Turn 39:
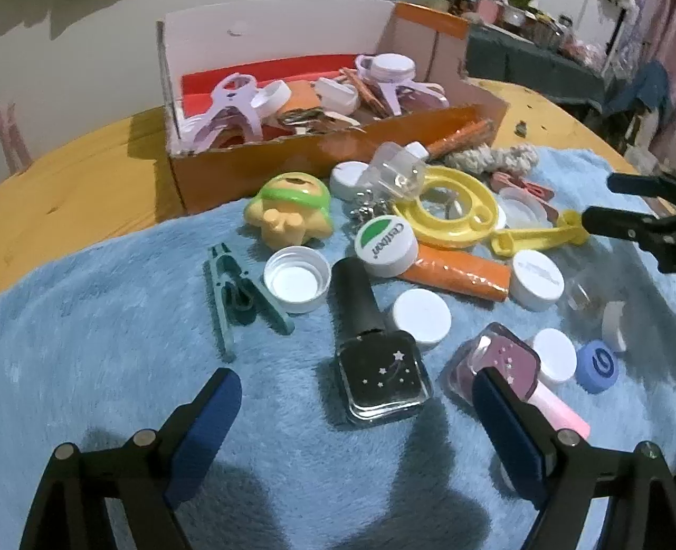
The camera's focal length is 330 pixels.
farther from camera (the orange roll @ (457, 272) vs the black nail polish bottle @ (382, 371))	The orange roll.
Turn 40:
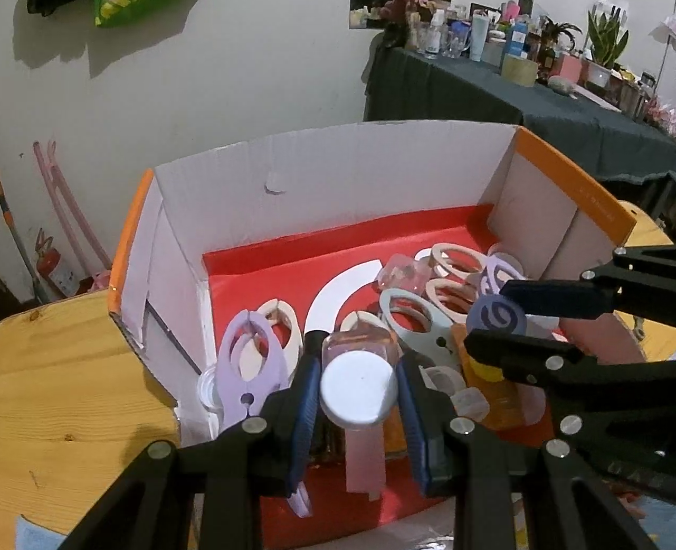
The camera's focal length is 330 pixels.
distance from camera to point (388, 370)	4.5 in.
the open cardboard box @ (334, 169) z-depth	8.4 in.
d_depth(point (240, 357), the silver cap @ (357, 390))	2.3 in.
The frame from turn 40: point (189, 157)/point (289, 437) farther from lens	Point (189, 157).
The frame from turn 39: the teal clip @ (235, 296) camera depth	5.6 in.
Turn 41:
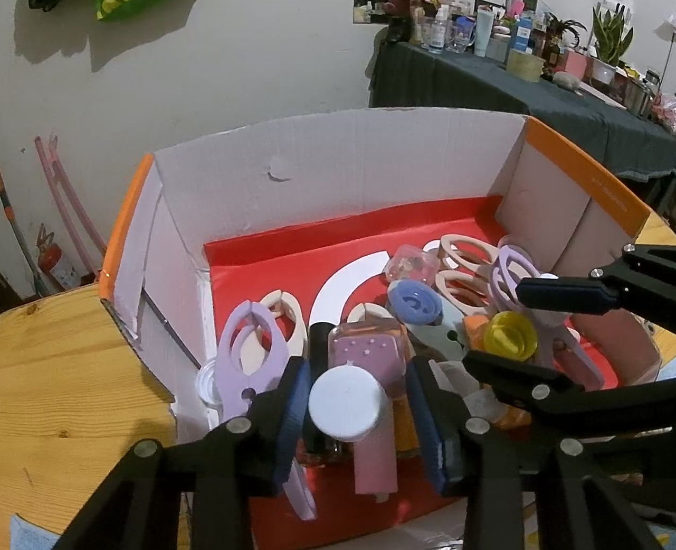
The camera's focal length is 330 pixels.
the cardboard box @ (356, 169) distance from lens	8.4 in.
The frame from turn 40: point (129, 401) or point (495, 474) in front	Point (495, 474).
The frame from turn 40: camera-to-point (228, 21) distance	27.4 in.
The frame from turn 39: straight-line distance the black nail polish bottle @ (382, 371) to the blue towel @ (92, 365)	5.6 in.
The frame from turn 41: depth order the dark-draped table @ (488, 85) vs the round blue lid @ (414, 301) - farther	The dark-draped table.
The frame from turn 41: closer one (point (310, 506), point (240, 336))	Point (310, 506).
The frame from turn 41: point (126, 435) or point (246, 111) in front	Point (126, 435).
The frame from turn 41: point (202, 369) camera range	7.0 in.
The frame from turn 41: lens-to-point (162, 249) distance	6.4 in.
